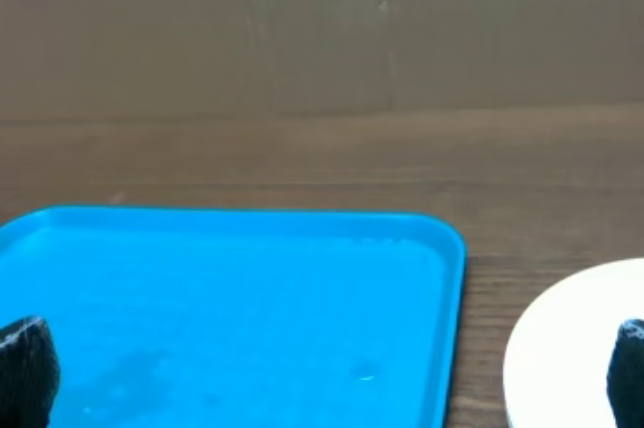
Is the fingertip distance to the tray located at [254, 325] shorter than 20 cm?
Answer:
no
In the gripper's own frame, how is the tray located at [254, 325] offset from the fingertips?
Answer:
5.0 cm to the left, 18.9 cm down and 21.6 cm forward
